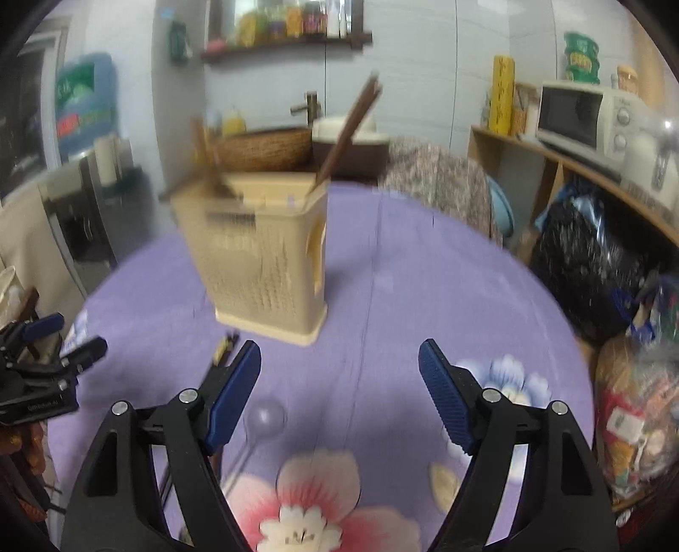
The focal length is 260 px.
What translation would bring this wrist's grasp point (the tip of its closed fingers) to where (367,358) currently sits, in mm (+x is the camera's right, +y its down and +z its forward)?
(28, 49, 128)

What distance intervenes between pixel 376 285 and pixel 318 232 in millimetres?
145

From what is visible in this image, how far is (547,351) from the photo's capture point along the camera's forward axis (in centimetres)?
23.9

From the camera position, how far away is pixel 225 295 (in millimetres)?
262

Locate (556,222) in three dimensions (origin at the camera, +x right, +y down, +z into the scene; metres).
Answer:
(0.548, -0.134, 0.482)

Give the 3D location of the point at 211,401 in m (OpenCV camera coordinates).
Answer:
(-0.042, 0.042, 0.071)

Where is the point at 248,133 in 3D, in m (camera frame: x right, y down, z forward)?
(-0.384, -0.592, 0.930)

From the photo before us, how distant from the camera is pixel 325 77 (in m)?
0.901

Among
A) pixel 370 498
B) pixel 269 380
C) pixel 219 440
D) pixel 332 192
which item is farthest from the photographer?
pixel 332 192

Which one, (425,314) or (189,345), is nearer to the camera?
(189,345)

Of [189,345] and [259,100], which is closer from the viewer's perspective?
[189,345]

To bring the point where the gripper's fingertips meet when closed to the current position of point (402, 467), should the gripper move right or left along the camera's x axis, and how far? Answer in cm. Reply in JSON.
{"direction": "right", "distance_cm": 5.0}

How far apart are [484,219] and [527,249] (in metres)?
0.262

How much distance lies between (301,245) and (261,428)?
6.35 inches

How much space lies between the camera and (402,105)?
3.164ft

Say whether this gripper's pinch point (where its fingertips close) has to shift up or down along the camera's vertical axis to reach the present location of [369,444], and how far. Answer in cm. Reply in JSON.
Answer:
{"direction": "down", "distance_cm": 10.5}

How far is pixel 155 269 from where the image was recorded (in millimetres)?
375

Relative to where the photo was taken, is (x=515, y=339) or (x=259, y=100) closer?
(x=515, y=339)

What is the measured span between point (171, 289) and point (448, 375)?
1.260 ft

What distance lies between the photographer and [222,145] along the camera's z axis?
0.730 m

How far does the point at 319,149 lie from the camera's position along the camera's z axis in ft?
2.280

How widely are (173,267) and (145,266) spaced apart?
0.255 feet

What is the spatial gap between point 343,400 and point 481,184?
0.797m

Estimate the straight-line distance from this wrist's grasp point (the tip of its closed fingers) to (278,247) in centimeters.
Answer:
10.2

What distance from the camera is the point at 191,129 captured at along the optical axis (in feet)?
2.924

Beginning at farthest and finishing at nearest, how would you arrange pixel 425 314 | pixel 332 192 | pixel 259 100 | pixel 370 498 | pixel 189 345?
pixel 259 100
pixel 332 192
pixel 425 314
pixel 189 345
pixel 370 498

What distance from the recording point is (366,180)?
0.744m
